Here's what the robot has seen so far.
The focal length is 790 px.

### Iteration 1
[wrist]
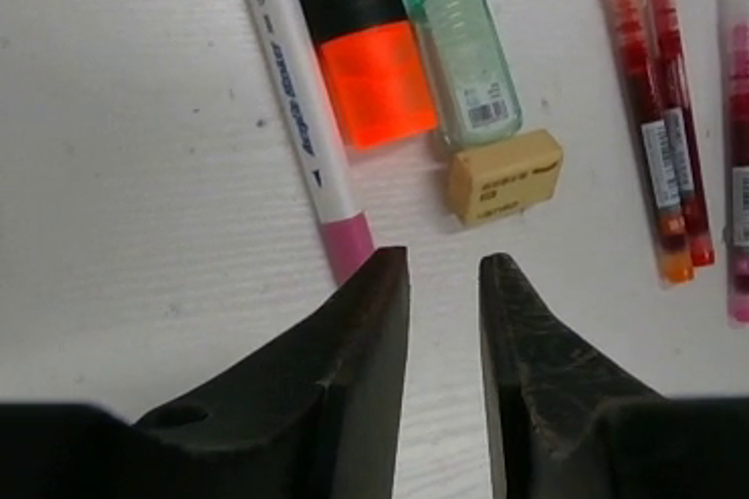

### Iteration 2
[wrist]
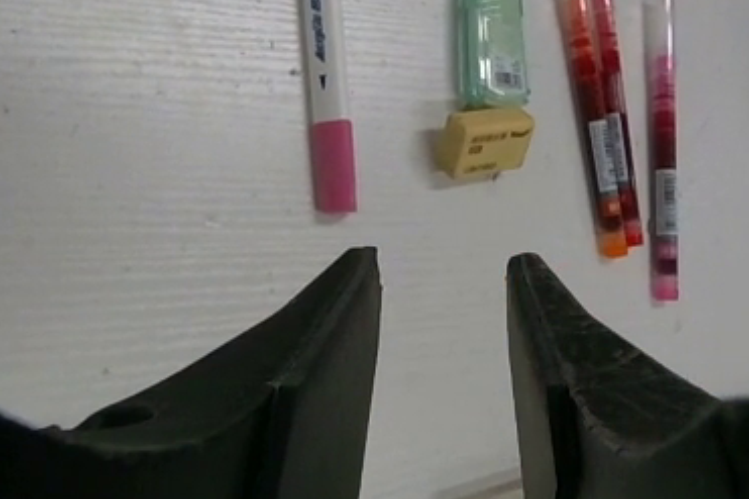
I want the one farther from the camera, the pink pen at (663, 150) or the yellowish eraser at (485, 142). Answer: the pink pen

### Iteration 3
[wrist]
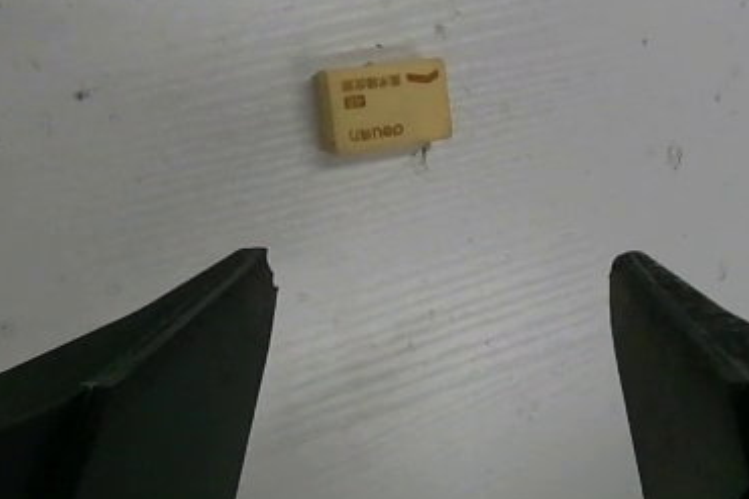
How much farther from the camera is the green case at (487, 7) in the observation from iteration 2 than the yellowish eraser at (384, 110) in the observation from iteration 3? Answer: 9.3 cm
